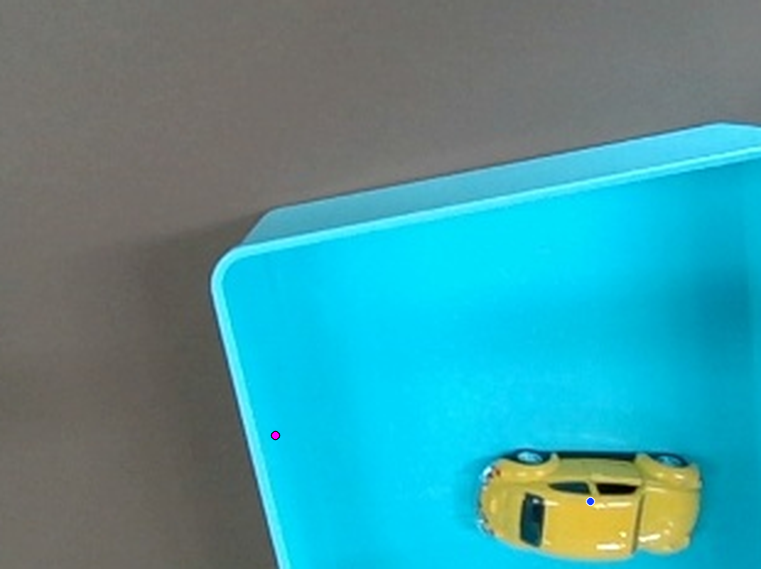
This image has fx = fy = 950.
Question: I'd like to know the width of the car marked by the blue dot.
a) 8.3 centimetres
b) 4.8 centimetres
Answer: b)

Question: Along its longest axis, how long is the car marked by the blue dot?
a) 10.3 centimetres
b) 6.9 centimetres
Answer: a)

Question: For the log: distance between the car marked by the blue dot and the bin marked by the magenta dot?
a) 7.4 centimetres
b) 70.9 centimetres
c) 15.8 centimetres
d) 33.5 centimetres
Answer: c)

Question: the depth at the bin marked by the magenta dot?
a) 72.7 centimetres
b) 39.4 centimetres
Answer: b)

